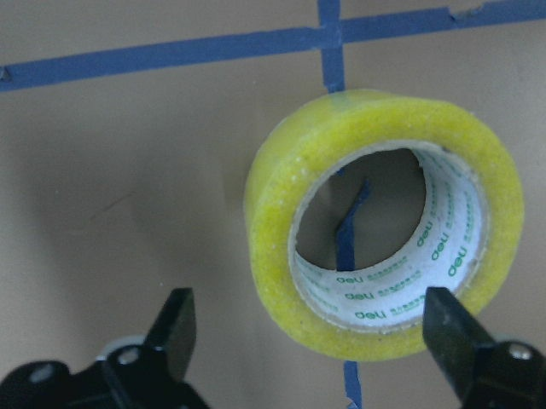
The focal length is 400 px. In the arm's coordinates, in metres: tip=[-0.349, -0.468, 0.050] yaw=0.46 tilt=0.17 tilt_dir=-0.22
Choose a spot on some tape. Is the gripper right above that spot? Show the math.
Tape: pixel (361, 314)
Going straight down, the gripper lands at: (308, 299)
Gap right in the image: about 0.026 m
Gap up in the image: about -0.016 m
Image right, in the arm's axes = (cos(yaw), sin(yaw)) = (cos(0.46), sin(0.46)) = (0.896, 0.444)
Image up, in the arm's axes = (-sin(yaw), cos(yaw)) = (-0.444, 0.896)
Move = gap right * image right + gap up * image up = 0.026 * (0.896, 0.444) + (-0.016) * (-0.444, 0.896) = (0.030, -0.003) m
Goal = tip + move = (-0.349, -0.468) + (0.030, -0.003) = (-0.319, -0.471) m
Distance to move = sqrt(0.030^2 + (-0.003)^2) = 0.030 m
Lined up (within 0.02 m)? 0.030 >= 0.02, so no
